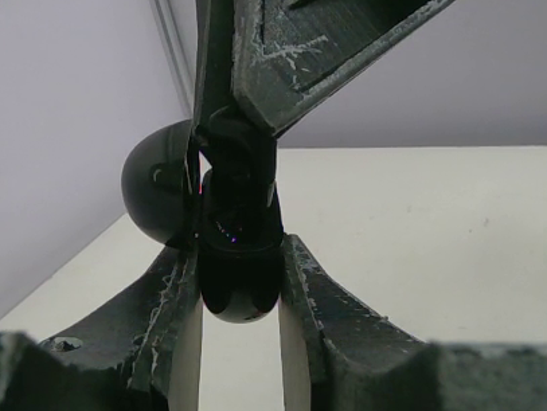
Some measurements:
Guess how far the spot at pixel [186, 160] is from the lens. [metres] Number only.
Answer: 0.122
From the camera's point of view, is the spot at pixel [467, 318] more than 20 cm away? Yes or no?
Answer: yes
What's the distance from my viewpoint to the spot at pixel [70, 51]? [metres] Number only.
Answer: 0.755
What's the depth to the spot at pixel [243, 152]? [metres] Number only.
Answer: 0.120
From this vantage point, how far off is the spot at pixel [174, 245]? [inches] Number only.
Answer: 4.9
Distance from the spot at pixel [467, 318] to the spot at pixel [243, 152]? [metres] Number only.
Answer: 0.435
